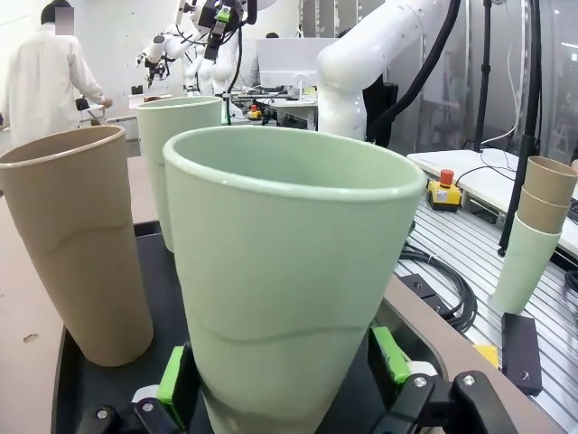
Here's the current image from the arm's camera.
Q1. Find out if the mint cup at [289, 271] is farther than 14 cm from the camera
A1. no

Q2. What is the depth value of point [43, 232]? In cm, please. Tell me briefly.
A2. Approximately 13.7 cm.

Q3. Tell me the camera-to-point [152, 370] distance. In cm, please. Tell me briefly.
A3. About 20.6 cm from the camera.

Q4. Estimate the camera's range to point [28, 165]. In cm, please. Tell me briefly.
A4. Somewhere near 11.9 cm.

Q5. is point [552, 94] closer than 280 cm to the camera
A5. yes

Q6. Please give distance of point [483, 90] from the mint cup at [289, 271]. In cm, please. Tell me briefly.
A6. Roughly 126.9 cm in a straight line.

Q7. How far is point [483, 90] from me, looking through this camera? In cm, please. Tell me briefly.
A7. It's about 97.7 cm away.

